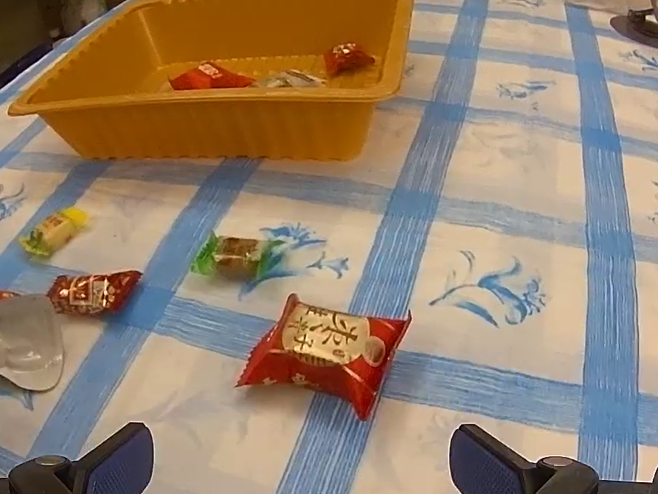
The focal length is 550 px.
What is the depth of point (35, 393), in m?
0.260
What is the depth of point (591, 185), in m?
0.311
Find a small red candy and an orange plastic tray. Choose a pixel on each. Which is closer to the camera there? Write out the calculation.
Small red candy: at (338, 354), depth ≈ 21.9 cm
Orange plastic tray: at (108, 100), depth ≈ 32.1 cm
Compare the depths: 21.9 < 32.1
Closer: small red candy
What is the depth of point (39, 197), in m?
0.374
